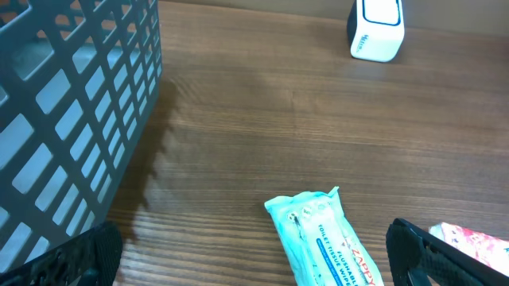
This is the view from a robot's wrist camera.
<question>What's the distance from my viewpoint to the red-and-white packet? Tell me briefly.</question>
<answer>About 25.3 centimetres.</answer>
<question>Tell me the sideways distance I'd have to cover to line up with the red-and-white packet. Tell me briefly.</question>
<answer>Looks like 22.8 centimetres to the right.</answer>
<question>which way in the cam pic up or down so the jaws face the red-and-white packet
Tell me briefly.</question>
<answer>The answer is down.</answer>
